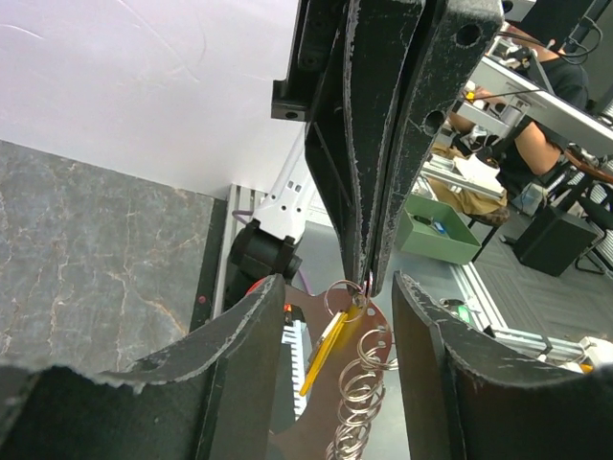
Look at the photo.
Okay, the point at 0,241 versus the point at 385,127: which one's closer to the camera? the point at 385,127
What is the direct line distance between the key at 325,339 and the point at 0,241? 54.5 cm
If I'm looking through this camera, how far away is the key at 325,339? 18.6 cm
Which of the two, the point at 343,398 or the point at 228,83, is further from the camera? the point at 228,83
Which of the point at 25,265 and the point at 377,286 is the camera farther from? the point at 25,265
How far is the point at 370,337 from me, looking through this camera? 18.6 cm
